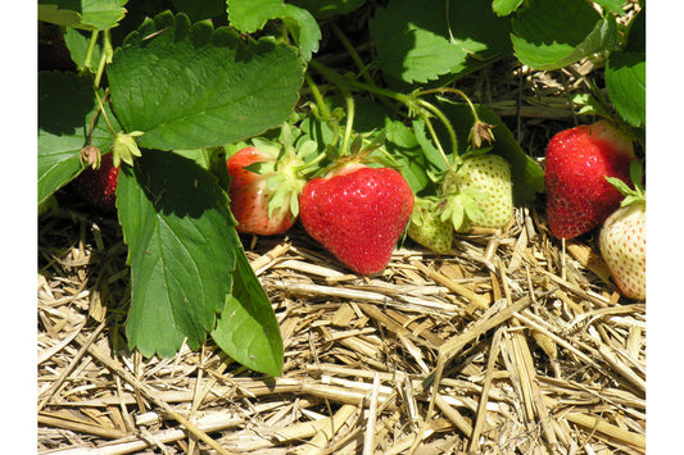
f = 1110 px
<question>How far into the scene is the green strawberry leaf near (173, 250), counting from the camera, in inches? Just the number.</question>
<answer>13.5</answer>
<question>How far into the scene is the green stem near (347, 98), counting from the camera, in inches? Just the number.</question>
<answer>14.6</answer>
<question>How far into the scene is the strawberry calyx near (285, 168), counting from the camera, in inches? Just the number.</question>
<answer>14.2</answer>
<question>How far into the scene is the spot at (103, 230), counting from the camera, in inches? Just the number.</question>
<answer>14.7</answer>
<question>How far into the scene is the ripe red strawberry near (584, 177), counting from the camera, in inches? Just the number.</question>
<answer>14.7</answer>
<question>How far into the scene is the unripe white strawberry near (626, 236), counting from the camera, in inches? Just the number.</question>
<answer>14.3</answer>
